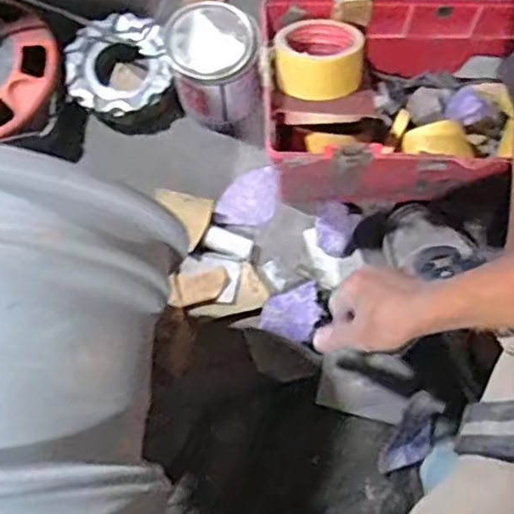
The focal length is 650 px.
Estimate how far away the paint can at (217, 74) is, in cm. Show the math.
Opposite edges: (211, 1), (211, 130)
True span ≈ 15.2 cm
Span in pixels = 130 - 1 = 129 px
Distance from the camera = focal length · true span / span in pixels = 650 · 15.2 / 129 = 76.6 cm
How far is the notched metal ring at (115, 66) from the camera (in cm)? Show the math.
Opposite edges: (124, 13), (125, 134)
True span ≈ 15.1 cm
Span in pixels = √((125 - 124)² + (134 - 13)²) = 121 px
Distance from the camera = focal length · true span / span in pixels = 650 · 15.1 / 121 = 81.1 cm
